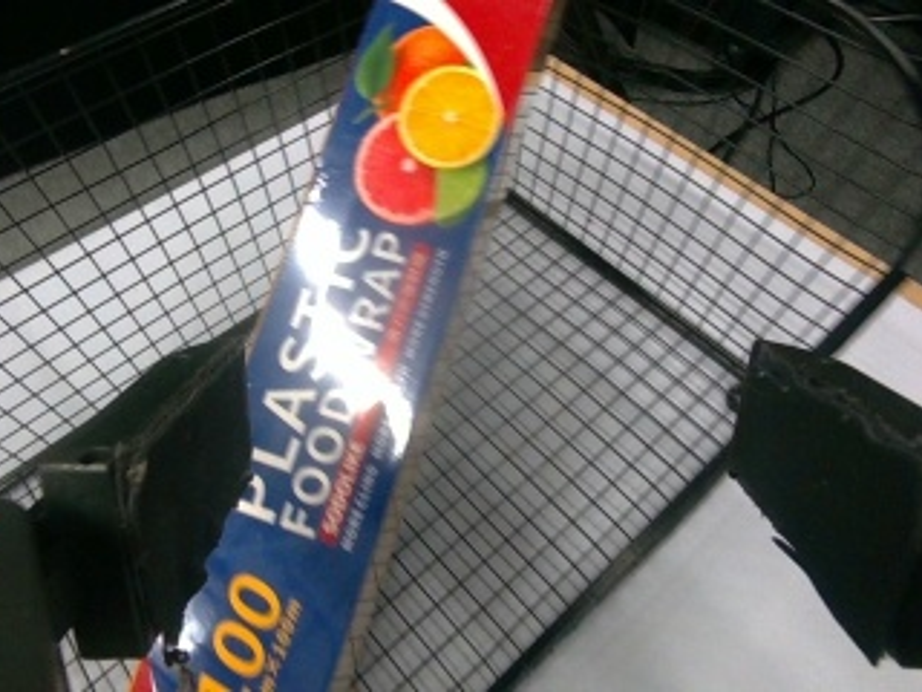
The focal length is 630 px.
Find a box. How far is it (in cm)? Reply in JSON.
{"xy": [376, 333], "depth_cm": 16.7}
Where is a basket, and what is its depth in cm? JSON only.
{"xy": [623, 272], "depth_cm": 33.7}
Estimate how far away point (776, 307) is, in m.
0.322
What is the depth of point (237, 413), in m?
0.089
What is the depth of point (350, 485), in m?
0.162
